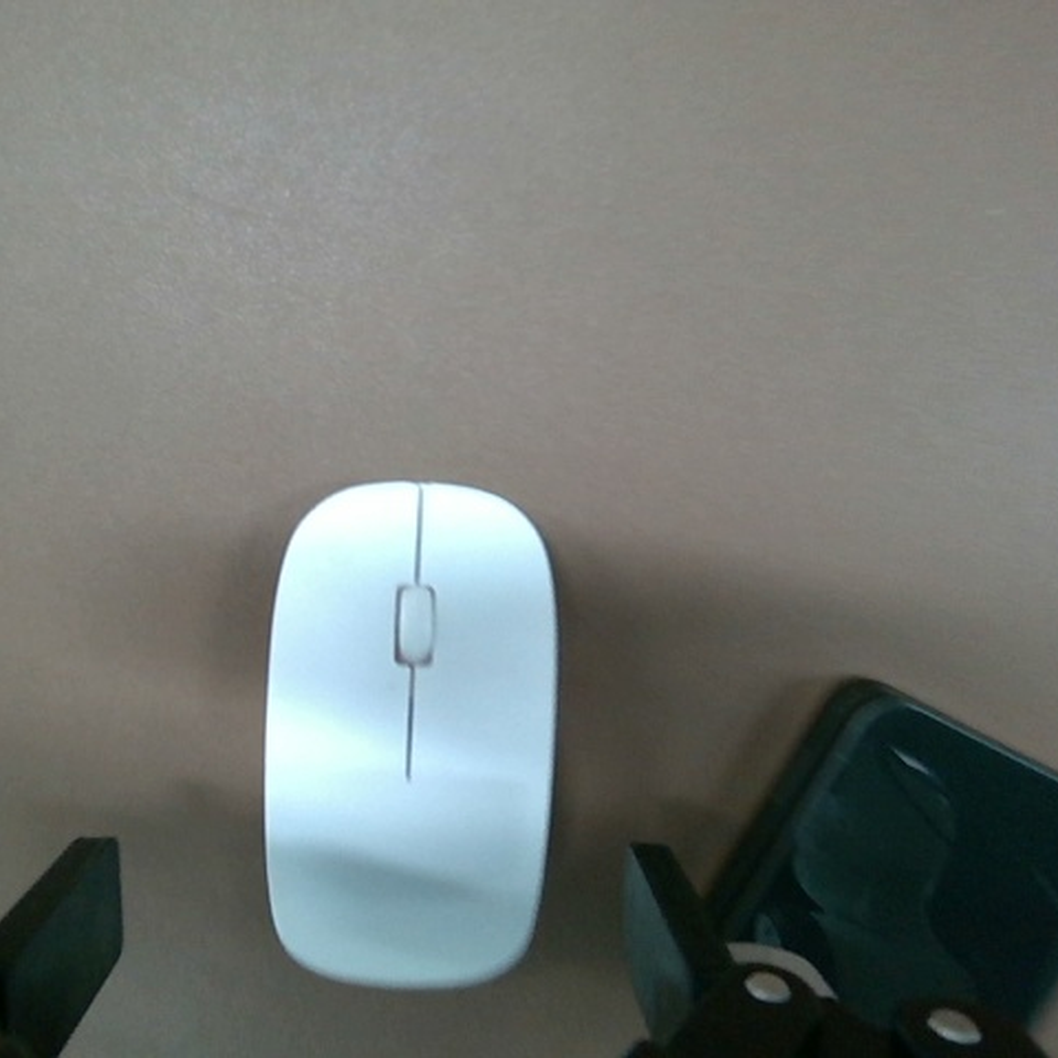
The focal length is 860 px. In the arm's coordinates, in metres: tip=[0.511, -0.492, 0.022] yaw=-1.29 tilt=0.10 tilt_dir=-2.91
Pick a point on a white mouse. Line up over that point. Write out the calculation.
White mouse: pixel (415, 730)
Where the gripper would land: (378, 824)
Error right in the image ≈ 0.008 m
Error up in the image ≈ 0.021 m
Image right, in the arm's axes = (cos(yaw), sin(yaw)) = (cos(-1.29), sin(-1.29)) = (0.277, -0.961)
Image up, in the arm's axes = (-sin(yaw), cos(yaw)) = (0.961, 0.277)
Move = error right * image right + error up * image up = 0.008 * (0.277, -0.961) + 0.021 * (0.961, 0.277) = (0.022, -0.002) m
Goal = tip + move = (0.511, -0.492) + (0.022, -0.002) = (0.533, -0.494) m
Distance to move = sqrt(0.022^2 + (-0.002)^2) = 0.022 m
Lined up before moving (within 0.02 m)? 0.022 >= 0.02, so no
